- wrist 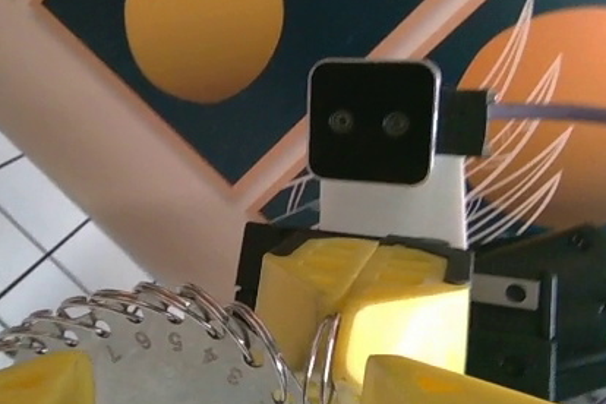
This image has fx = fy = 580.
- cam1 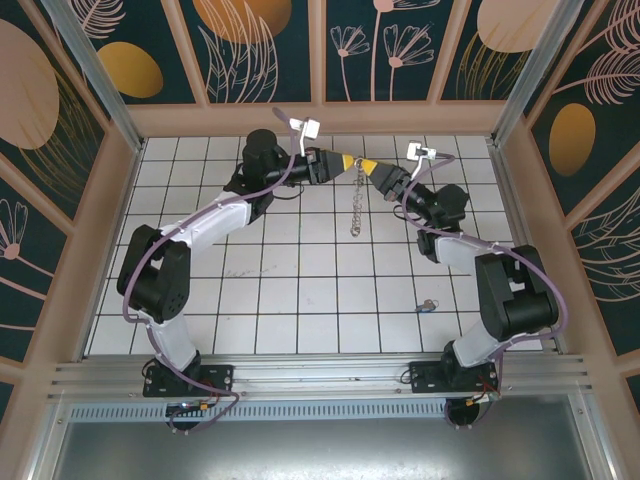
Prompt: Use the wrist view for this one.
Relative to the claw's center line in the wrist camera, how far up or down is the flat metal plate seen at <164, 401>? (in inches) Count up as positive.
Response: -1.0

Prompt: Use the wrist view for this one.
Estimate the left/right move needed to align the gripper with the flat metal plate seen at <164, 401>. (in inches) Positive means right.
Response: -0.5

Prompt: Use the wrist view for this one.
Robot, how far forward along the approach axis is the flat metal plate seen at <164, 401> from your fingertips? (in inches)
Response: 0.7

